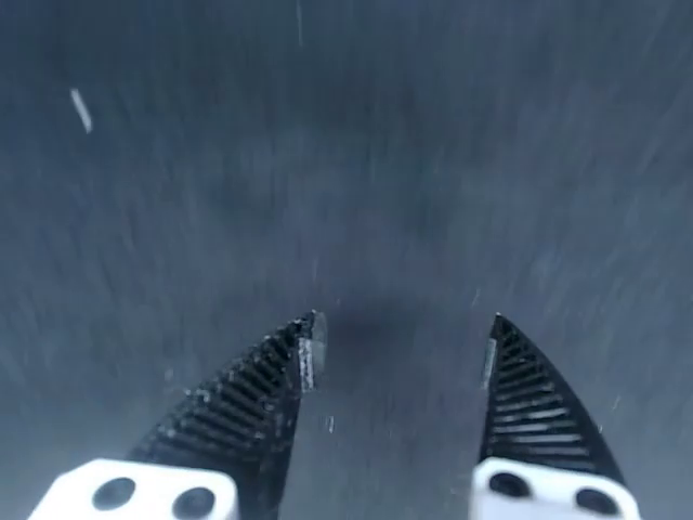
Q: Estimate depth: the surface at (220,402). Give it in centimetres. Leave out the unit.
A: 9.8
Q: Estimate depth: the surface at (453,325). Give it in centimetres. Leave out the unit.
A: 15.5
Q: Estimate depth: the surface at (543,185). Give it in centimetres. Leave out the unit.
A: 12.4
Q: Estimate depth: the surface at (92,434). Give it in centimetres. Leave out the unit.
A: 21.3
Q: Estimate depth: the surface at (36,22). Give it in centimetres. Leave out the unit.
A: 11.1
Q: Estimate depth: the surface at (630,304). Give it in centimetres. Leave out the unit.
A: 14.4
